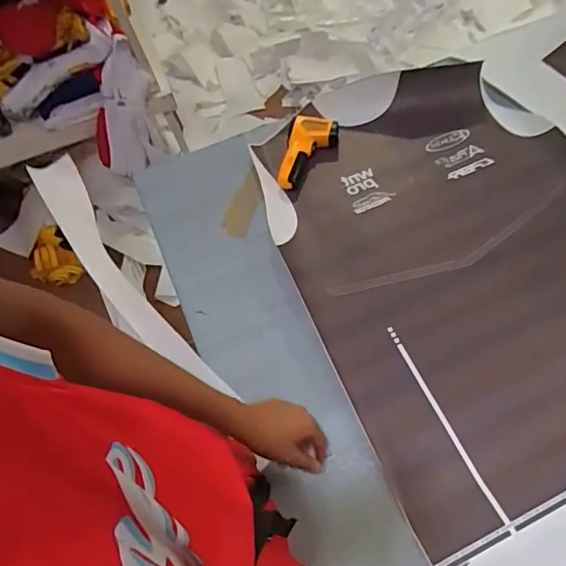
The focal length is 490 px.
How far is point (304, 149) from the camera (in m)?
0.836
